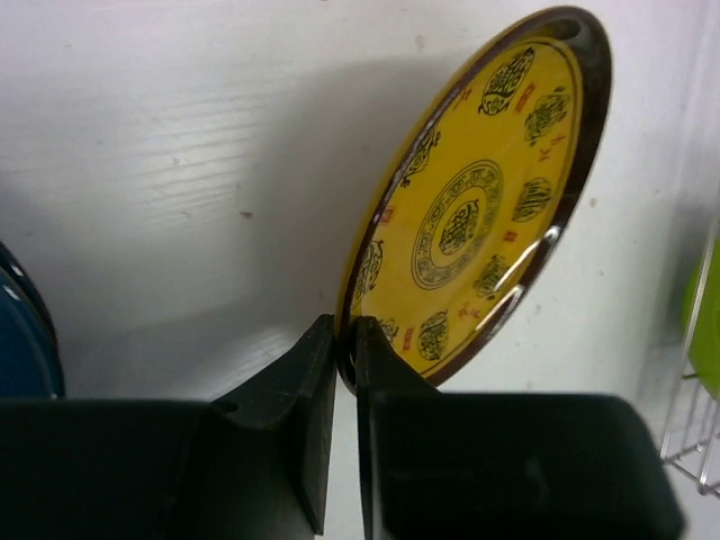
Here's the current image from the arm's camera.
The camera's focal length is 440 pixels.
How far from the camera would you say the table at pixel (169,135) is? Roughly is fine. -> The depth is 0.14 m.
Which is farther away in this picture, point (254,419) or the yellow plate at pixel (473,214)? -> I think the yellow plate at pixel (473,214).
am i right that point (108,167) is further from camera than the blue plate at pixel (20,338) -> yes
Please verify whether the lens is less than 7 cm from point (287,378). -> no
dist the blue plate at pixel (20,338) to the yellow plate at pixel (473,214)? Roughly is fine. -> approx 0.16 m
